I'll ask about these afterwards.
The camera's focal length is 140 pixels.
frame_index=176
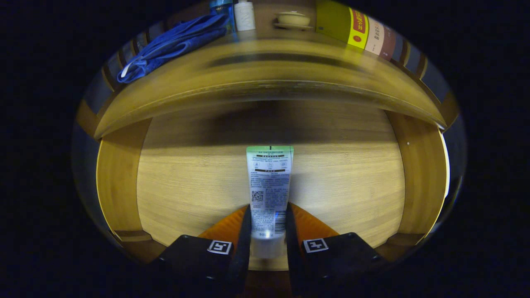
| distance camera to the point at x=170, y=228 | 15.4 cm. |
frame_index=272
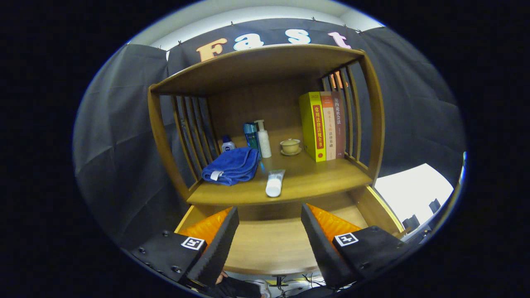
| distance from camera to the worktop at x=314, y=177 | 38.9 cm. |
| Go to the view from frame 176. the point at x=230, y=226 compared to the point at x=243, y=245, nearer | The point at x=243, y=245. |
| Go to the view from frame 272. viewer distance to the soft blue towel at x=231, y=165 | 42.8 cm. |
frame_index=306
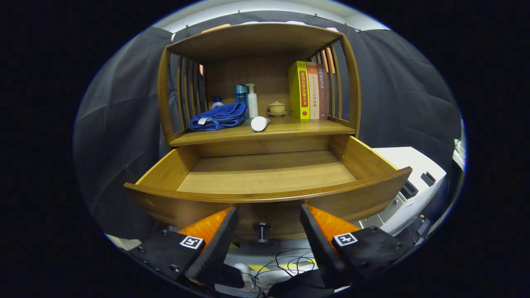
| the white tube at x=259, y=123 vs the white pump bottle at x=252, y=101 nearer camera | The white tube. |
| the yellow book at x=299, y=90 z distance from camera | 44.1 cm. |
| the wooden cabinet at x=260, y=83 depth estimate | 57.4 cm. |
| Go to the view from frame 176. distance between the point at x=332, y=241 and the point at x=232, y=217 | 9.2 cm. |
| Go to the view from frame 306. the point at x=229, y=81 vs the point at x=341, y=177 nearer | The point at x=341, y=177. |
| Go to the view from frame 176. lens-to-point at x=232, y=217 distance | 11.4 cm. |
